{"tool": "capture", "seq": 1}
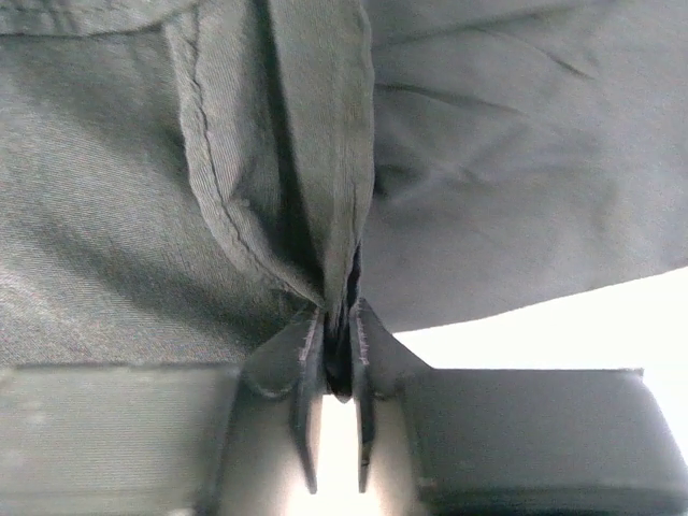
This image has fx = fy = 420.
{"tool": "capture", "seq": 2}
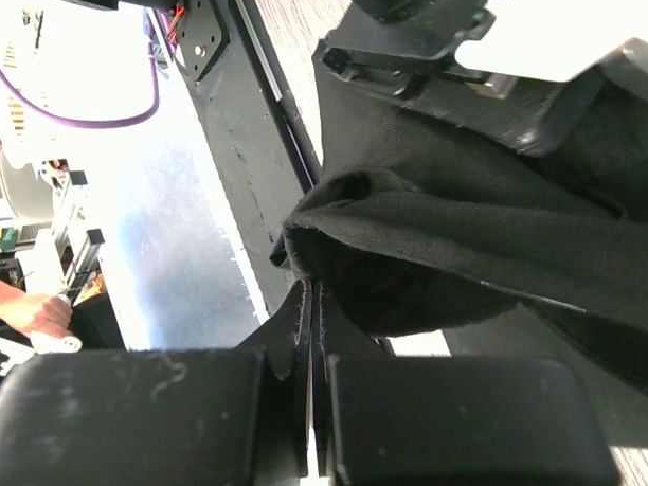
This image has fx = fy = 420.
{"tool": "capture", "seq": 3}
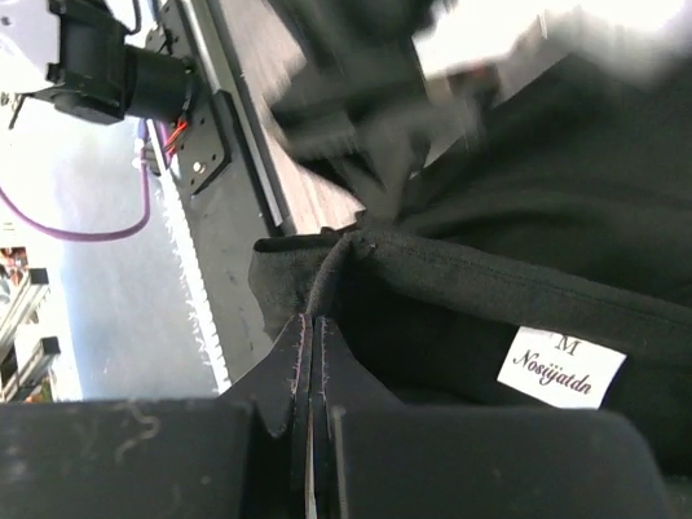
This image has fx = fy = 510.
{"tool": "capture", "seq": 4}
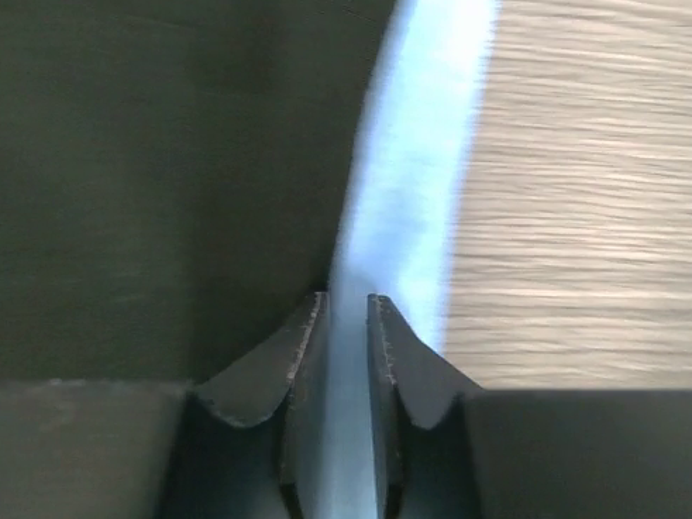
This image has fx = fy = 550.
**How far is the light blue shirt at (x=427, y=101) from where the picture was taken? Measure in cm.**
The camera is 16.1cm from the light blue shirt at (x=427, y=101).

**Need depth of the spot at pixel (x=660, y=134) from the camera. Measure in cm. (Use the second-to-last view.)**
About 22.6cm from the camera.

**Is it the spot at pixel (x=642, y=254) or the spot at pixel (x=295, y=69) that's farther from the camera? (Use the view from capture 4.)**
It's the spot at pixel (x=642, y=254).

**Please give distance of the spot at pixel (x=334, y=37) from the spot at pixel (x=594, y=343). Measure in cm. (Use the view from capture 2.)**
It comes to 16.8cm.

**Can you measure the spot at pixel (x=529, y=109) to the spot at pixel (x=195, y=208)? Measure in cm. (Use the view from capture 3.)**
roughly 33.0cm

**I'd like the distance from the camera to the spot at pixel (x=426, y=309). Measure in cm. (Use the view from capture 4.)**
16.3cm from the camera.

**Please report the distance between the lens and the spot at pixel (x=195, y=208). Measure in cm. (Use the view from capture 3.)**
I'd estimate 48.6cm.

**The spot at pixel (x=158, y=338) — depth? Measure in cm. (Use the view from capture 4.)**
About 14.8cm from the camera.

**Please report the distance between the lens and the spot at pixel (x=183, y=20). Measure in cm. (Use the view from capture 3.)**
Maybe 48.7cm.

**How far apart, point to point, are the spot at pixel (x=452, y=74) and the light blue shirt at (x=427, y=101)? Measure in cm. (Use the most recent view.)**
~1.2cm

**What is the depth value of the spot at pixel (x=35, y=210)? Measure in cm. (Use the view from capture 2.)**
The camera is 146.2cm from the spot at pixel (x=35, y=210).

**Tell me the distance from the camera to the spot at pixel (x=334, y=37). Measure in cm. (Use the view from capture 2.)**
That's 15.0cm.

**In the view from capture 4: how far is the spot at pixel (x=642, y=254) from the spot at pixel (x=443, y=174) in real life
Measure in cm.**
Looks like 7.9cm.

